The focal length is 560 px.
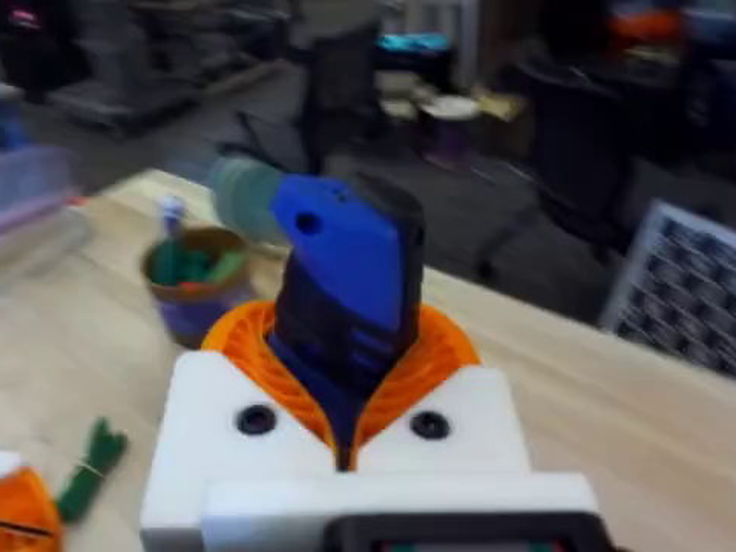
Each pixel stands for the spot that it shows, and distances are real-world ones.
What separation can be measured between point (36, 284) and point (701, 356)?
4.993 feet

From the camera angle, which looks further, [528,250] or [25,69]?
[25,69]

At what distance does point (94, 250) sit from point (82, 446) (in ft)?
1.330

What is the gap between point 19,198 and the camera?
78.2cm

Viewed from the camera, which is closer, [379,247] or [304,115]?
[379,247]

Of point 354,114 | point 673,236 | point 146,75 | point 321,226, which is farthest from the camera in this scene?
point 146,75

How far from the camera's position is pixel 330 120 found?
6.082ft

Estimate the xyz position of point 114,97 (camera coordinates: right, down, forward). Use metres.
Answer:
(-1.399, -0.988, 2.994)

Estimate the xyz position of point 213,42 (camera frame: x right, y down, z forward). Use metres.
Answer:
(-0.940, -1.430, 3.348)

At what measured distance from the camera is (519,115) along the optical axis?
317.8 cm

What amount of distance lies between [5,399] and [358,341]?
0.619m

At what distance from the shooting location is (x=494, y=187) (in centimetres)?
288.3

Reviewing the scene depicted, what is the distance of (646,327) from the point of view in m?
1.588

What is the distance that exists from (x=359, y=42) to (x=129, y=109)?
5.462 ft

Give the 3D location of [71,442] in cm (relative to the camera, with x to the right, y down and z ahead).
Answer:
(-30.8, 17.3, 56.6)

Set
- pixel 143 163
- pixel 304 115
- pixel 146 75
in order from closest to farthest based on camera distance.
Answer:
1. pixel 304 115
2. pixel 143 163
3. pixel 146 75

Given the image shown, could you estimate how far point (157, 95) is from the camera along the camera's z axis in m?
3.039

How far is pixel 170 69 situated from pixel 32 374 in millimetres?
3007

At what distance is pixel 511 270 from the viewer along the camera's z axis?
7.595 ft

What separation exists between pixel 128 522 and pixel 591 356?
1.703 feet

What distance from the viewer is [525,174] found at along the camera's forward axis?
3.008 metres

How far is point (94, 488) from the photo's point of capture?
51.1 cm

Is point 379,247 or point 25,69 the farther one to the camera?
point 25,69
